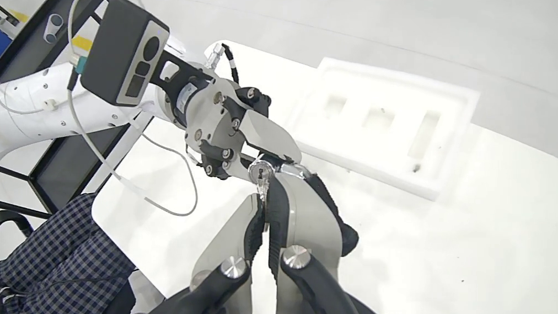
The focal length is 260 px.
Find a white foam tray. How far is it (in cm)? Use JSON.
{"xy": [396, 128], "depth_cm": 47.7}
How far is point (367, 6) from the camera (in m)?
1.411
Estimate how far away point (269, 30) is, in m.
1.591
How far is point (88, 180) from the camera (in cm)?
105.9
